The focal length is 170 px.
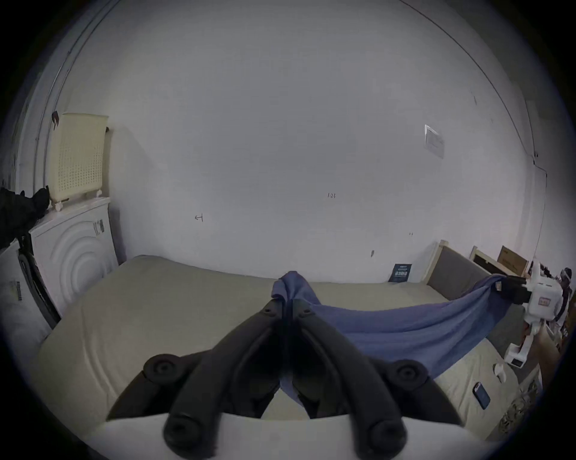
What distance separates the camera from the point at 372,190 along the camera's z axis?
2.554 ft

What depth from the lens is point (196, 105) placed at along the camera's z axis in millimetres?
575

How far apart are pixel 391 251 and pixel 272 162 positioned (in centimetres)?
83.3

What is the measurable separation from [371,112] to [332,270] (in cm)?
86.3

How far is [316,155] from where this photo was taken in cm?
70.6

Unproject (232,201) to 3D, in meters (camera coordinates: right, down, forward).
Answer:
(-0.252, -0.132, 0.733)

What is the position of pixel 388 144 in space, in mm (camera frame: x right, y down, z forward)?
(519, -447, 711)

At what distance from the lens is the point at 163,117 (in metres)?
0.564

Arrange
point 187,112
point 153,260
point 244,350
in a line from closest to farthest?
point 244,350 < point 187,112 < point 153,260

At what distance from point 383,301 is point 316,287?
14.31 inches

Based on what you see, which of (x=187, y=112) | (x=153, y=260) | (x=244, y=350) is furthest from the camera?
(x=153, y=260)

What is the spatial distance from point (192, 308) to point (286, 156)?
0.716 metres

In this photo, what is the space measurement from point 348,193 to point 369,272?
1.617ft

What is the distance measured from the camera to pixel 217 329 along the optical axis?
0.455 m

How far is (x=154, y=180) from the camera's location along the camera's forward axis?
65.9cm

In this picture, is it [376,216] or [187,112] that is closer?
[187,112]

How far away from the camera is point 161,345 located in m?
0.323

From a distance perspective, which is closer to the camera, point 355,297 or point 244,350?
point 244,350

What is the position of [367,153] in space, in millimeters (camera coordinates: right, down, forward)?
(387, -376, 720)

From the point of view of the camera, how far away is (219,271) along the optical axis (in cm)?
82.4

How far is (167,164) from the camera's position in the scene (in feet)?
2.116

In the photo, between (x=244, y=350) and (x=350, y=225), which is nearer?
(x=244, y=350)

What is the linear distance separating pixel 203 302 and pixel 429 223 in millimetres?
1332
